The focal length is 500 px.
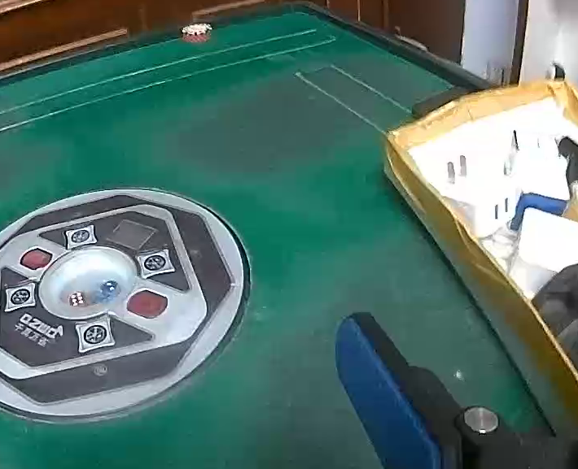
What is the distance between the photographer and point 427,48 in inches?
61.54

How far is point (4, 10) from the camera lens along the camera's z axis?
3.113 ft

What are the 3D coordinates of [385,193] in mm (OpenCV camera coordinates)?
(68, -27, 345)

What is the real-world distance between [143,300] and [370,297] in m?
0.126

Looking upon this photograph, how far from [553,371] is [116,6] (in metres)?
1.223

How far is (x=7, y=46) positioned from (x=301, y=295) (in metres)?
1.094

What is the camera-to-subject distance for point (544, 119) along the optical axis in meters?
0.342

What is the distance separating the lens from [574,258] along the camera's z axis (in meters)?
0.252

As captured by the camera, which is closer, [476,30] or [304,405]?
[304,405]

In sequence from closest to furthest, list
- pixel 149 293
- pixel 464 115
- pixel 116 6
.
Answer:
pixel 149 293, pixel 464 115, pixel 116 6

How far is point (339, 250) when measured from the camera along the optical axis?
0.306m

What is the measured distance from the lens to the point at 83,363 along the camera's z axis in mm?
236

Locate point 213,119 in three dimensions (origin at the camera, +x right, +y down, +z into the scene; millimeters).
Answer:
(-65, -102, 432)

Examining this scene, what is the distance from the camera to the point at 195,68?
0.518 meters

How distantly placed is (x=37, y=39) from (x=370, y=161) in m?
1.017

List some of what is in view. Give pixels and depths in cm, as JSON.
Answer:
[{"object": "green table", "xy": [85, 131], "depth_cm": 42.1}]

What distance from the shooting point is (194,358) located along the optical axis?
243mm
